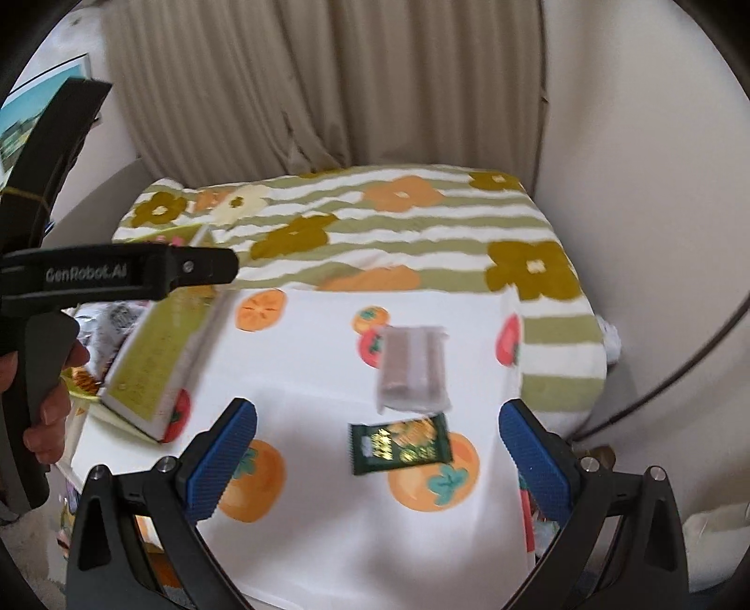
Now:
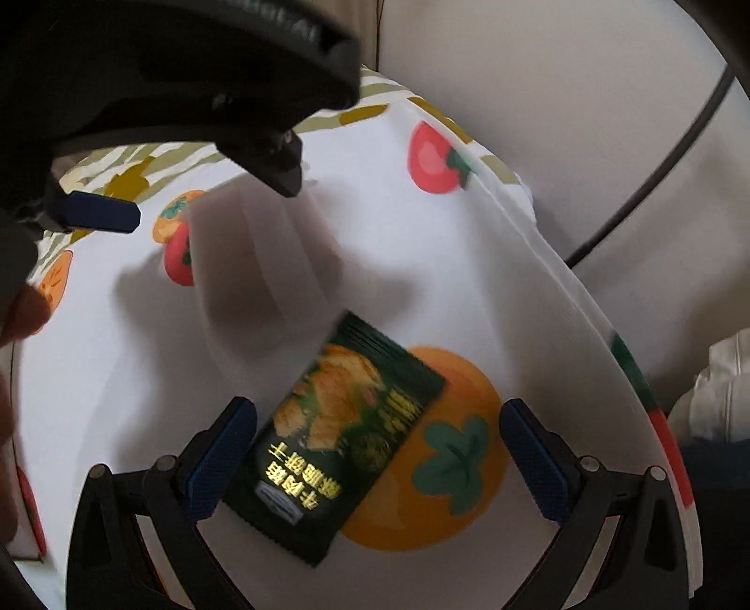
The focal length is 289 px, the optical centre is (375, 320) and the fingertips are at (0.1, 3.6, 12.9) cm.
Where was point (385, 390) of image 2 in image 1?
[430, 443]
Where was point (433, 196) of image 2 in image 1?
[500, 365]
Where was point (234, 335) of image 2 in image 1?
[387, 399]
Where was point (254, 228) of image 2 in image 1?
[412, 359]
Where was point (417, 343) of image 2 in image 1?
[457, 432]
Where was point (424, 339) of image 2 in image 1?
[462, 433]
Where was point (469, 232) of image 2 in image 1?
[504, 392]
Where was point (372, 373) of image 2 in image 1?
[433, 434]
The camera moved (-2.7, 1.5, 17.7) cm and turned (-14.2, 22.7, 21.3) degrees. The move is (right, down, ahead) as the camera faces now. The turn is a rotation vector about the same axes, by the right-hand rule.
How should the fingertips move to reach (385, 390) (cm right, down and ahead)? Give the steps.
In image 1: (430, 443)
Lens distortion: too large to triangulate
Depth ≈ 11.3 cm
Right of the camera = (x - centre x) * depth / focal length = (385 - 375) * 11.3 / 289 = 0.4 cm
Down from the camera = (y - centre y) * depth / focal length = (390 - 320) * 11.3 / 289 = 2.7 cm
Offset = (right, down, depth) - fingertips = (0.4, 2.7, 11.3) - (0.1, 3.6, 12.9) = (0.3, -0.9, -1.6) cm
Between the fingers? maybe
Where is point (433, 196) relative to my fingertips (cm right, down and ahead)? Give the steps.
In image 1: (500, 365)
Lens distortion: too large to triangulate
Depth ≈ 16.4 cm
Right of the camera ≈ 3.6 cm
Down from the camera ≈ -7.6 cm
Offset = (right, down, depth) - fingertips = (3.6, -7.6, 16.4) - (0.1, 3.6, 12.9) = (3.5, -11.2, 3.5) cm
Between the fingers? no
